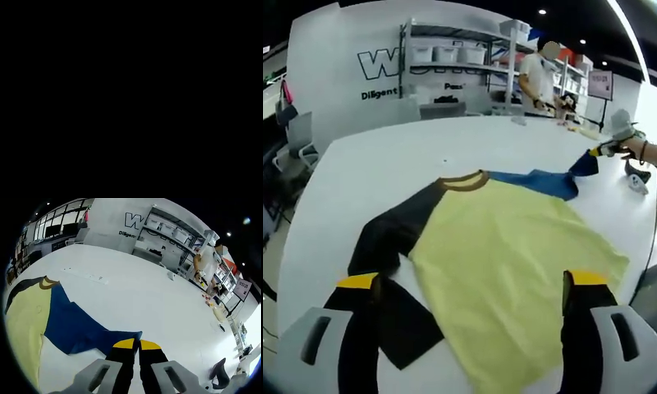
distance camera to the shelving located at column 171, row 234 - 136.5 cm
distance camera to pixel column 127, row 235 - 188.6 cm
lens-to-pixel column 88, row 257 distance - 48.4 cm
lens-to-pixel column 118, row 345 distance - 8.4 cm
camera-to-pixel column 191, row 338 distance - 27.9 cm
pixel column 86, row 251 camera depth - 56.3 cm
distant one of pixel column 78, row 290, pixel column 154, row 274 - pixel column 154, row 274
